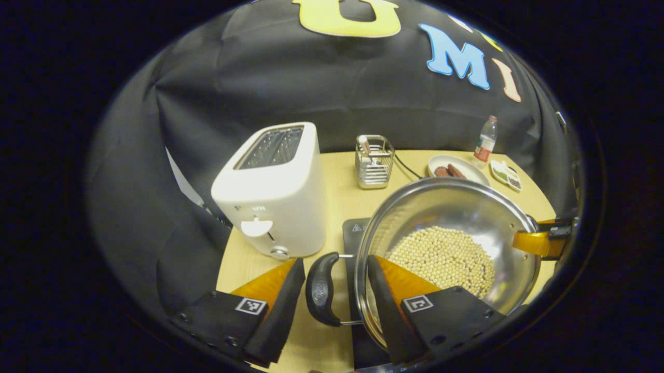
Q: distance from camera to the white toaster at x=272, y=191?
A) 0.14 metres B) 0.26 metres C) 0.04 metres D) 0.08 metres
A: A
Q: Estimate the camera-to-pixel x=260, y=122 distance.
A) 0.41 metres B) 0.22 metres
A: A
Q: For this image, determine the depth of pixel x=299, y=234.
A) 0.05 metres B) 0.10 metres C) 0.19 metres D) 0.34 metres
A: C
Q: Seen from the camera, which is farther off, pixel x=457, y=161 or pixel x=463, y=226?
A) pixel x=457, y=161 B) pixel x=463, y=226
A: A
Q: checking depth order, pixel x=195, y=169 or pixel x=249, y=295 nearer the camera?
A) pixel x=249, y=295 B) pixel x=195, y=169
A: A
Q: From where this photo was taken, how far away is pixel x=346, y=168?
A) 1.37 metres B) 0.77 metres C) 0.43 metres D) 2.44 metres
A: C
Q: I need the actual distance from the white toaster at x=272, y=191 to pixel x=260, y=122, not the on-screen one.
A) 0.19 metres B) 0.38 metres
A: B
